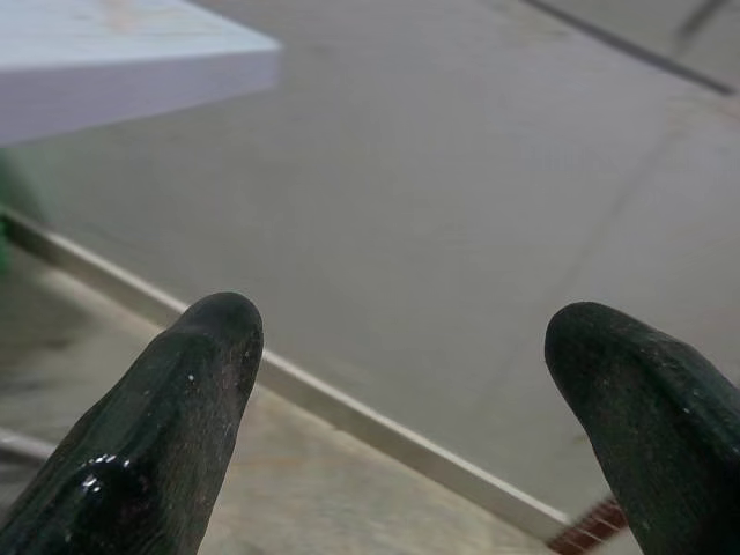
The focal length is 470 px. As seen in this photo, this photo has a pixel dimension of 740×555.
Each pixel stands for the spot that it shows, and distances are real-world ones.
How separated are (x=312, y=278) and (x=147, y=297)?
15.60 inches

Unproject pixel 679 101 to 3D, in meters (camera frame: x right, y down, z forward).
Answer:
(0.344, -0.199, 0.542)

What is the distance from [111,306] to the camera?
3.320 ft

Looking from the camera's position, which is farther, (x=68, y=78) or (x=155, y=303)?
(x=155, y=303)

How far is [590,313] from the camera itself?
0.300 ft

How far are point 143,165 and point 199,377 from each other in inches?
35.09

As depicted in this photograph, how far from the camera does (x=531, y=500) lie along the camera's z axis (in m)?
0.916

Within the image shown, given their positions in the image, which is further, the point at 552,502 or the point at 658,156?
the point at 552,502

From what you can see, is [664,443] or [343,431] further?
[343,431]

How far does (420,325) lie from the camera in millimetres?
819

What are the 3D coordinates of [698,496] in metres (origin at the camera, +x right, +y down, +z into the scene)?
(0.041, 0.028, 0.061)

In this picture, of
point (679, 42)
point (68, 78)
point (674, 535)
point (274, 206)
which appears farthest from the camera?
point (274, 206)

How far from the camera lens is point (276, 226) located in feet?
2.683

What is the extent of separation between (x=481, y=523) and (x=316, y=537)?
0.336 m

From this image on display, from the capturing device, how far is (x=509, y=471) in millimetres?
905

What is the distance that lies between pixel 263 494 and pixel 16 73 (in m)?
0.770

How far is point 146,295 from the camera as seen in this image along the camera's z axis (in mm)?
985

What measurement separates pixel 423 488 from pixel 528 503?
20.3 centimetres

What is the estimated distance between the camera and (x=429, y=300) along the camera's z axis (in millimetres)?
793

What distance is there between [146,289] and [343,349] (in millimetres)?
441

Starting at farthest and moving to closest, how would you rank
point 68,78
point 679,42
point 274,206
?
point 274,206, point 679,42, point 68,78

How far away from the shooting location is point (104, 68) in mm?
280

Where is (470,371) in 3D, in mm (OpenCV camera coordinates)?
(160, 169, 826)
